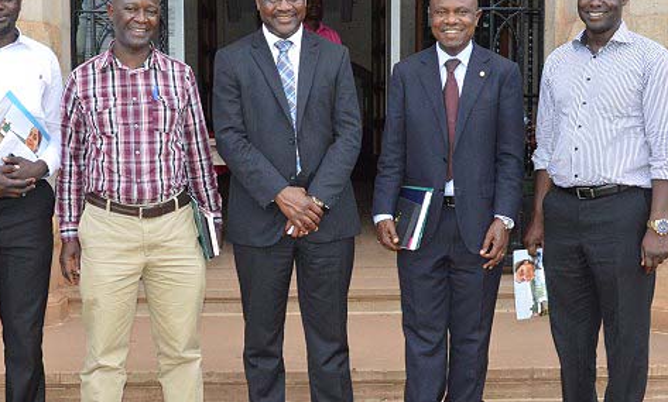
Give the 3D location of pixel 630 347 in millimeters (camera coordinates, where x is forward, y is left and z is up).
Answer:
(4654, -1193, -591)

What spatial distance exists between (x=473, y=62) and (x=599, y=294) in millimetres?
1082

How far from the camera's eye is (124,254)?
4620 millimetres

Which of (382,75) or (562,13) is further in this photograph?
(382,75)

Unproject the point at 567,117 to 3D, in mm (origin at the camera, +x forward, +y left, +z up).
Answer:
(4644, -933, 333)

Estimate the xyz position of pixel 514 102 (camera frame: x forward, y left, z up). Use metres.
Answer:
(4.82, -0.75, 0.41)

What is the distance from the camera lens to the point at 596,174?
14.8 feet

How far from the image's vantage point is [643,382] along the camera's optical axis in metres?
4.70

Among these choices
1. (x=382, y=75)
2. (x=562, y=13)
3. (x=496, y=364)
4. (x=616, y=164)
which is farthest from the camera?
(x=382, y=75)

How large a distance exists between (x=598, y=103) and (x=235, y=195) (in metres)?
1.52

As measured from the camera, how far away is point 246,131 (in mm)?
4781

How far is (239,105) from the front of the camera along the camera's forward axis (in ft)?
15.6

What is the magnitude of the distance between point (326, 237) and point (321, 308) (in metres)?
0.31

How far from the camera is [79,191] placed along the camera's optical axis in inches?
186

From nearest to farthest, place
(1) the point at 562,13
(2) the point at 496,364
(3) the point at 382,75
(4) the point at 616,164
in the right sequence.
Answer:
(4) the point at 616,164
(2) the point at 496,364
(1) the point at 562,13
(3) the point at 382,75

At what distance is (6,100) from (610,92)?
2.36 metres

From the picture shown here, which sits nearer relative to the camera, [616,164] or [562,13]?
[616,164]

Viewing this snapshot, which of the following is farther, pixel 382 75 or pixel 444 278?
pixel 382 75

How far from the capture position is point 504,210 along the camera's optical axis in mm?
4806

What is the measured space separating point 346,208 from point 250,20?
13828 millimetres

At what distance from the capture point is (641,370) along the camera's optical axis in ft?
15.4

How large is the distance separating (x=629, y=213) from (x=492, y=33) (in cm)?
296

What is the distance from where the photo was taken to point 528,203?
7.67 meters
